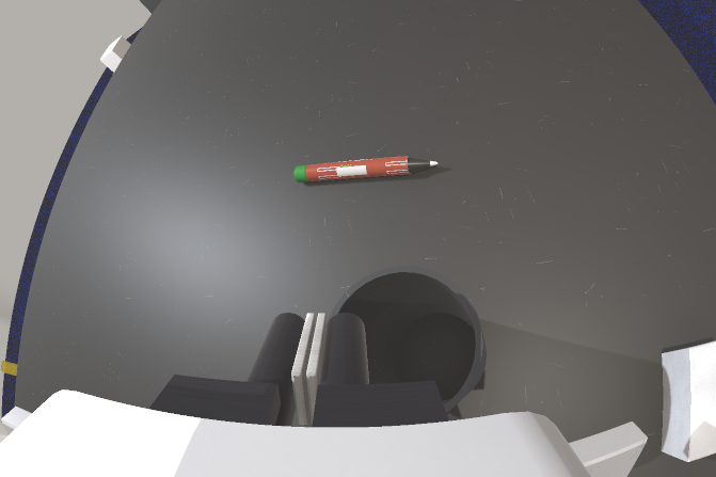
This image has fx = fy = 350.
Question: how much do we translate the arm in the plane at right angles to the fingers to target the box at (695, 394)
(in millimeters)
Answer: right: 212 millimetres, down: 73 millimetres

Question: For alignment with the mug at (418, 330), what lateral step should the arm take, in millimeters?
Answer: right: 59 millimetres

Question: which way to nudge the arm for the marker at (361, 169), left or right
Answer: right

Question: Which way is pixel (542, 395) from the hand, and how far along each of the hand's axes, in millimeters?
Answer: right: 140 millimetres, down: 103 millimetres, forward: 85 millimetres

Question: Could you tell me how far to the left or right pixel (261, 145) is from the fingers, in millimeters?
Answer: left: 95 millimetres

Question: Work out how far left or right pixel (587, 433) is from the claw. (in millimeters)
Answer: right: 169 millimetres

